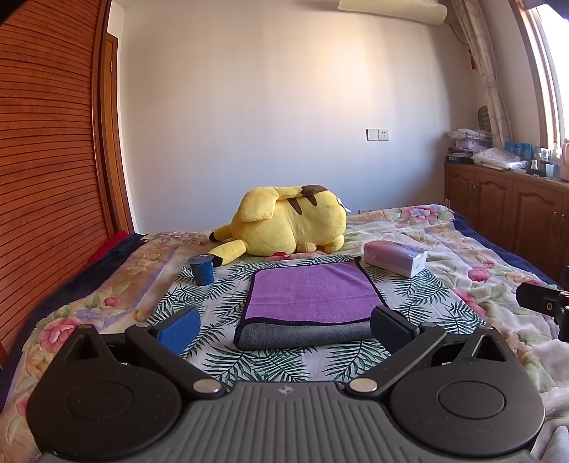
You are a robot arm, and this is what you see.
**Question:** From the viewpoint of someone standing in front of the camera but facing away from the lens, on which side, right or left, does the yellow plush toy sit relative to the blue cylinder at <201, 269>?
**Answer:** right

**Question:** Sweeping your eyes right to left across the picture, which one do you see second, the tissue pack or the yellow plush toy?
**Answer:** the yellow plush toy

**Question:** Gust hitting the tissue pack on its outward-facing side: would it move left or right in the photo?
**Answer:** left

